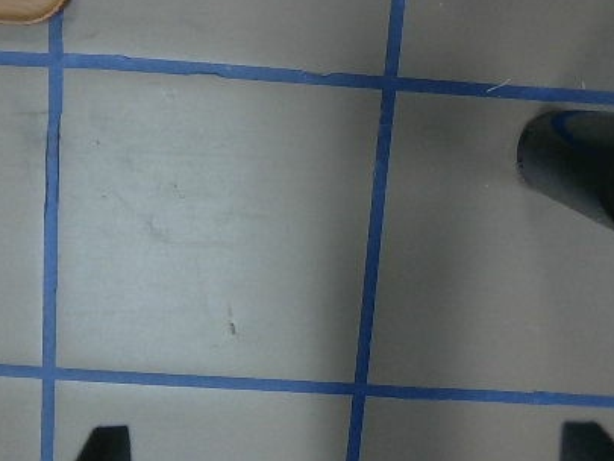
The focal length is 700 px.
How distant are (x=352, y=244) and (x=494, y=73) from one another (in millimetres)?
165

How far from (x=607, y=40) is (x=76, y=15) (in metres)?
0.38

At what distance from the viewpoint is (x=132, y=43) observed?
0.49 m

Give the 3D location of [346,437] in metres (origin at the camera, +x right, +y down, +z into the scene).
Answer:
(0.031, 0.164, 0.571)

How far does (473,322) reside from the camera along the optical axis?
55.5 cm

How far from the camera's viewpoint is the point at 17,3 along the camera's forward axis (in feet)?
1.56

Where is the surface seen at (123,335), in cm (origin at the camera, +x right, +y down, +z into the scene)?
(-14.1, 8.1, 54.1)

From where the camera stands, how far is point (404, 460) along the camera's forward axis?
0.58 meters

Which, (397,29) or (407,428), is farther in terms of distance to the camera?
(407,428)

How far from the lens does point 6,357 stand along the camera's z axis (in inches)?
21.21

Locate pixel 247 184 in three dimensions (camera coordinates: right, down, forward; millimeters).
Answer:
(-44, -35, 520)

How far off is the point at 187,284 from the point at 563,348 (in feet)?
0.98

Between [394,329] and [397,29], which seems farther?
[394,329]

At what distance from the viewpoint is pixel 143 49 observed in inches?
19.39

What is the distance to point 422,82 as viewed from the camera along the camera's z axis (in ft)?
1.67

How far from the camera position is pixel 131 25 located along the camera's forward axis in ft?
1.60

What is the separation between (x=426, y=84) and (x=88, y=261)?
28.4 cm

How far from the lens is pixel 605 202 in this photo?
0.39 meters

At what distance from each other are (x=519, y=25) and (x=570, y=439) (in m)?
0.42

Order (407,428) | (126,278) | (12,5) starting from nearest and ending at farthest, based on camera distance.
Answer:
(12,5), (126,278), (407,428)

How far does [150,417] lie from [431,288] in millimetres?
241

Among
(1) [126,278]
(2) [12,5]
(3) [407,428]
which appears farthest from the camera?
(3) [407,428]
